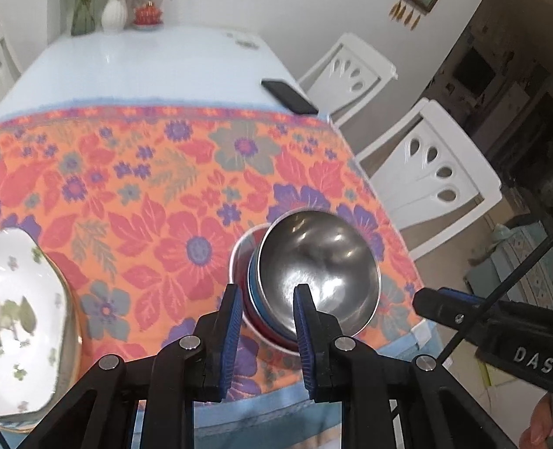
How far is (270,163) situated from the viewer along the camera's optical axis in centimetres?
42.8

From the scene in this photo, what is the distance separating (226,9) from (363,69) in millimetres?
562

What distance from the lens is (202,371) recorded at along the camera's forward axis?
0.070 metres

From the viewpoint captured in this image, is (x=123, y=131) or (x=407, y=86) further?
(x=407, y=86)

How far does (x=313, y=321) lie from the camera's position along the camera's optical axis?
92 mm

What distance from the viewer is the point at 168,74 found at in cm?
50.9

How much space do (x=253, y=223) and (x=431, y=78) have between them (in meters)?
1.655

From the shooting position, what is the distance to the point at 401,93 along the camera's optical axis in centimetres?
136.8

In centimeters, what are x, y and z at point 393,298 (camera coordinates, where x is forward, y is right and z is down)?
(35.5, 17.1, 10.7)

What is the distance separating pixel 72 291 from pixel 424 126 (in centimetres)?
83.8

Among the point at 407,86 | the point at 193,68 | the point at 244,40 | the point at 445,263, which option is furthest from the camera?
the point at 445,263

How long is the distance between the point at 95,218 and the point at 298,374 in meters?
0.294

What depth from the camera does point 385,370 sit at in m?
0.070

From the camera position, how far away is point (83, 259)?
239 mm

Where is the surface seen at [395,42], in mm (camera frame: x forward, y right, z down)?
(1047, 625, -934)

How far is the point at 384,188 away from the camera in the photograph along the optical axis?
725mm

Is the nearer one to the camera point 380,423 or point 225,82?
point 380,423

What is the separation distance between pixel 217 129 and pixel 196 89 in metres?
0.155

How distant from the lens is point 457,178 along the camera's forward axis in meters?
0.565

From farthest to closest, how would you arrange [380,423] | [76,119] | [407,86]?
[407,86]
[76,119]
[380,423]

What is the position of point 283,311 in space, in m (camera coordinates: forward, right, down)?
(0.204, 0.006, 0.069)

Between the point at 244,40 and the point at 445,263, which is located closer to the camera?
the point at 244,40

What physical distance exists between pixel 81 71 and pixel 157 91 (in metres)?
0.236
